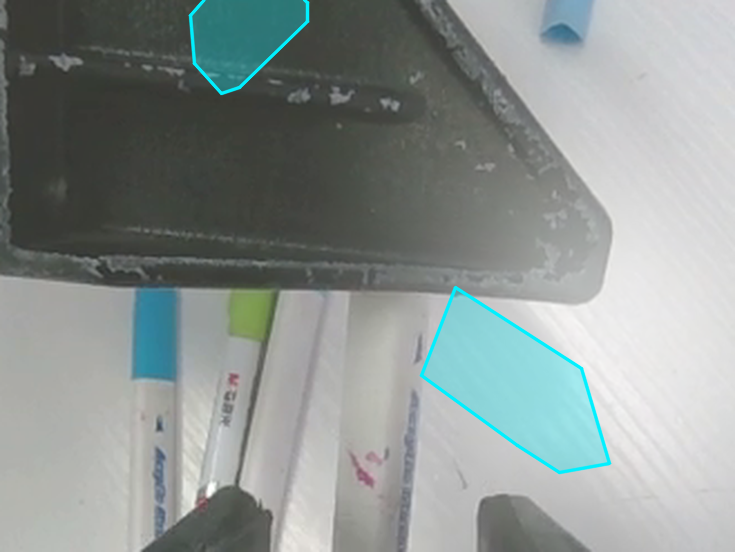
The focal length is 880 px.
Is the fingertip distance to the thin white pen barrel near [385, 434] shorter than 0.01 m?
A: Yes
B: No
B
